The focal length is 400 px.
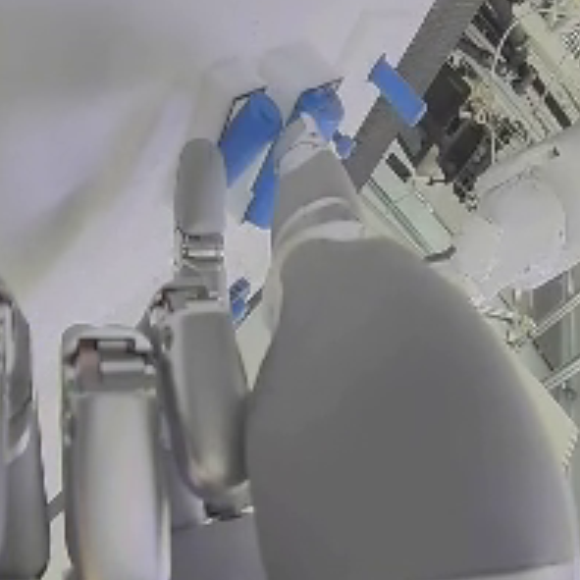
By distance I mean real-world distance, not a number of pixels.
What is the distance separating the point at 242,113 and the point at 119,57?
0.158ft

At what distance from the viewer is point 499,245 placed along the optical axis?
0.35m

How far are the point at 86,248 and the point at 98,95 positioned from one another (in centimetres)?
5.2

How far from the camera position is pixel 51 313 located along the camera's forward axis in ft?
0.43

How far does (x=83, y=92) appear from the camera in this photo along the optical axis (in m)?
0.08

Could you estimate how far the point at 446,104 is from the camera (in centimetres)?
169.7

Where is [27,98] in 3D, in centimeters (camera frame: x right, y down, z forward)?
(-5.6, -3.3, 7.1)

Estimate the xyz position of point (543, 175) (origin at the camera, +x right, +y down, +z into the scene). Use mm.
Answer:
(258, -92, 351)

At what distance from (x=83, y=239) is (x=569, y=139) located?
44.5 cm

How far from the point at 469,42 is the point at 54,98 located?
2.859 ft

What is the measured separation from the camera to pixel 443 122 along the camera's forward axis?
67.71 inches

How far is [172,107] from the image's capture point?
0.12m

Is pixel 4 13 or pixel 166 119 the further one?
pixel 166 119

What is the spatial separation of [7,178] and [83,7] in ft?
0.12

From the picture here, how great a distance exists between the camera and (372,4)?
0.635 ft

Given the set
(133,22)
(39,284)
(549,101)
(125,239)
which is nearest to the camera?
(133,22)

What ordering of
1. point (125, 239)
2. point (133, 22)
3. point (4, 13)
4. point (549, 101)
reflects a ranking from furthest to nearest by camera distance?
point (549, 101) → point (125, 239) → point (133, 22) → point (4, 13)

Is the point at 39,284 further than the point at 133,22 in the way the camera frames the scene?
Yes

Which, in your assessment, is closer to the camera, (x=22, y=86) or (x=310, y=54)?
(x=22, y=86)

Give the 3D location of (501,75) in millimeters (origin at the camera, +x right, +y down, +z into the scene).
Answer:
(443, -352, 713)

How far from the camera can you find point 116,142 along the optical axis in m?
0.10

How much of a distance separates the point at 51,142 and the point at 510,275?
38.8cm

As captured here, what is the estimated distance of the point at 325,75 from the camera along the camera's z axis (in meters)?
0.16
